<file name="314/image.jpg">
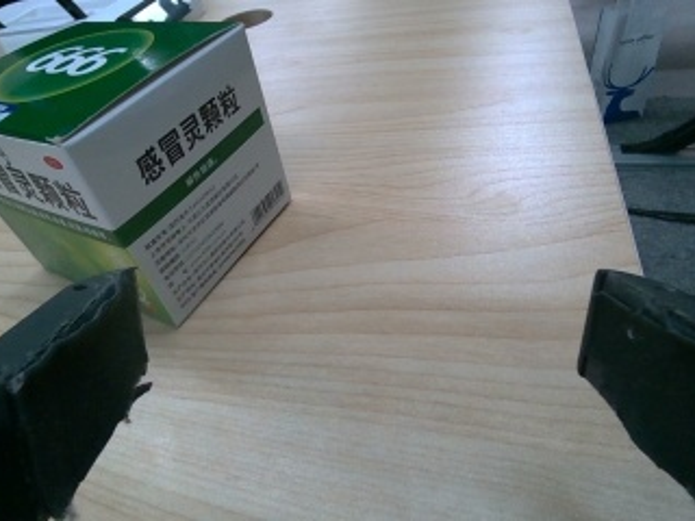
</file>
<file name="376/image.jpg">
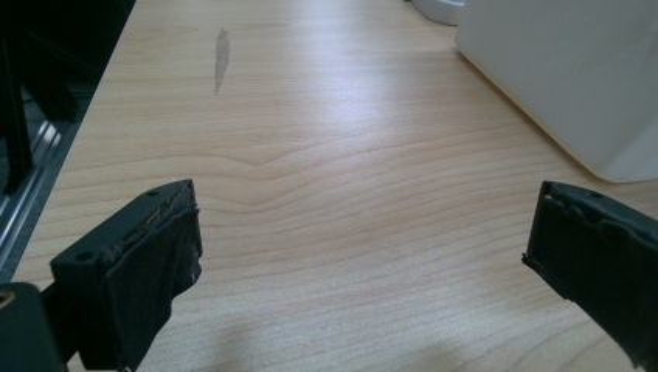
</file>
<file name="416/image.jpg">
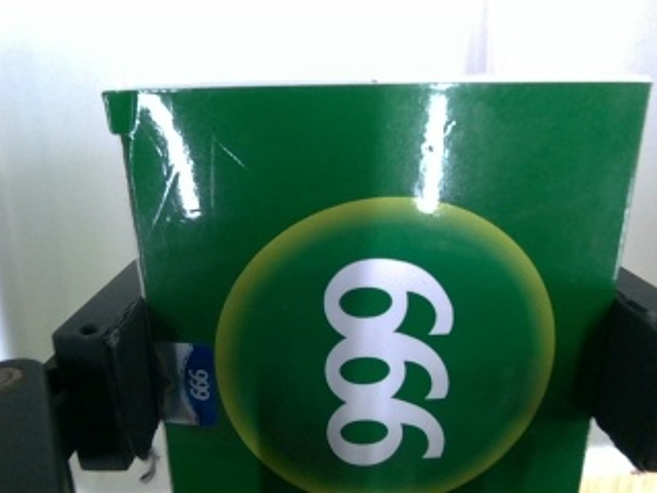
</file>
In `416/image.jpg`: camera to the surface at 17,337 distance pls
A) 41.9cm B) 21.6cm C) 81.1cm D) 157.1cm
B) 21.6cm
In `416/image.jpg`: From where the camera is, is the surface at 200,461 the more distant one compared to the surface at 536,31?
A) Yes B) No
B) No
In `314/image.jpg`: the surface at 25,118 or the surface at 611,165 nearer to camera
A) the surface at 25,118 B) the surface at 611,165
A) the surface at 25,118
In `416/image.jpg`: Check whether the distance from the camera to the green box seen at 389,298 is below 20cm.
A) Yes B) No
A) Yes
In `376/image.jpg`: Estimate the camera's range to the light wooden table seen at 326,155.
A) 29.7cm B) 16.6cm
B) 16.6cm
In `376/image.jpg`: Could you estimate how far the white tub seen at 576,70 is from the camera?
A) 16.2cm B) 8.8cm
A) 16.2cm
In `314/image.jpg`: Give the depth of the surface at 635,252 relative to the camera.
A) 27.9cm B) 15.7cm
B) 15.7cm
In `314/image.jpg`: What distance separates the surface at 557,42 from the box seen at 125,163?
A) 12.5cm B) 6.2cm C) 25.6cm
C) 25.6cm
